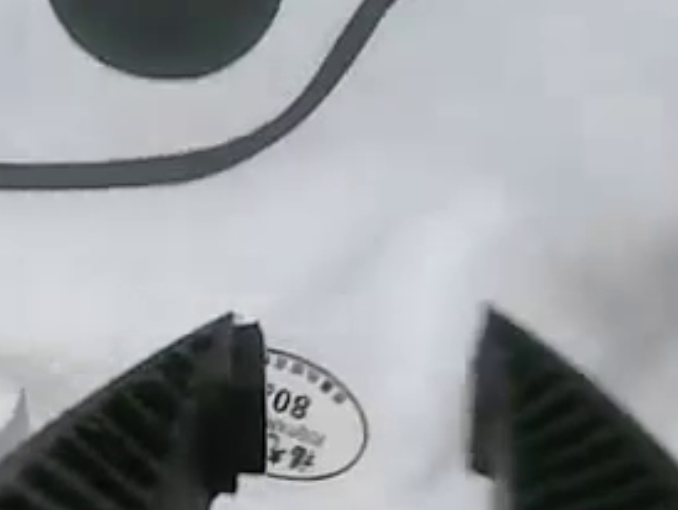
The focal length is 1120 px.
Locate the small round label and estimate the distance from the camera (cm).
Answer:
(310, 429), 21.1 cm

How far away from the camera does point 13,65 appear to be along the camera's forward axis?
224 millimetres

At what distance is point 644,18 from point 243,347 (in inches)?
5.07

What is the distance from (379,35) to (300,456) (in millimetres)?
83

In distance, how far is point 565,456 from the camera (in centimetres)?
10.9

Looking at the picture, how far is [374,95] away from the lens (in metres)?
0.221

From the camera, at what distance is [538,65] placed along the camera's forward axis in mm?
220

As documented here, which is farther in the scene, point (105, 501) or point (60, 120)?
point (60, 120)

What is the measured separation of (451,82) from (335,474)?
7.9 centimetres

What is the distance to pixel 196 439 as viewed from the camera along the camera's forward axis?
0.114 metres

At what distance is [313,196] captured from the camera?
22.0cm

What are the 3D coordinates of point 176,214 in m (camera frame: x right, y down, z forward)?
(-0.032, -0.008, 0.222)

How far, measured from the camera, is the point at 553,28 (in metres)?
0.220

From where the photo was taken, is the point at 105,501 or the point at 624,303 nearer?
the point at 105,501

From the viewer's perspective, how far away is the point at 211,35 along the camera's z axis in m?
0.222

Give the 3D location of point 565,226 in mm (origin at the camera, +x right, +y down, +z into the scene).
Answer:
(44, -6, 217)

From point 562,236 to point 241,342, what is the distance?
0.105 meters
